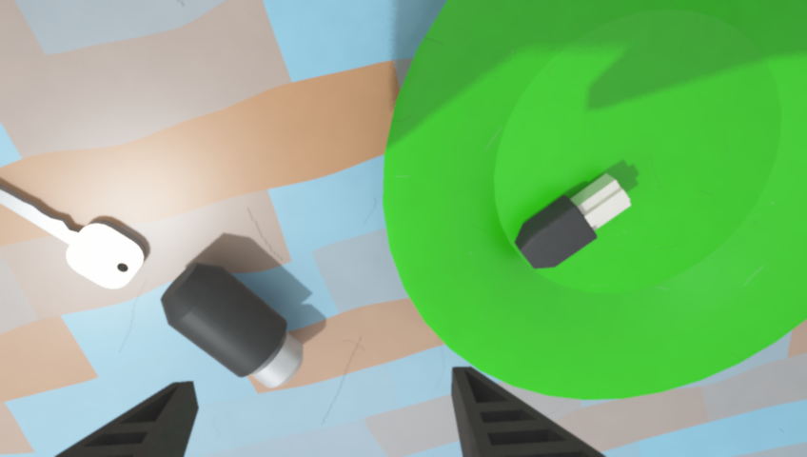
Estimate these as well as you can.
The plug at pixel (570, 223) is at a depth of 17.4 cm.
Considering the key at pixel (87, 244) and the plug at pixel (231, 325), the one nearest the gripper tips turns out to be the plug.
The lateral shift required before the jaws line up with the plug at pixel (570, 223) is 7.6 cm right.
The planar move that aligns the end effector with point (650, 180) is 10.7 cm right and 1.3 cm up.
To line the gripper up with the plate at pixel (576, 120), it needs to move 7.8 cm right.
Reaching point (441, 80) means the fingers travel 3.1 cm right, 5.0 cm up and 6.8 cm forward.
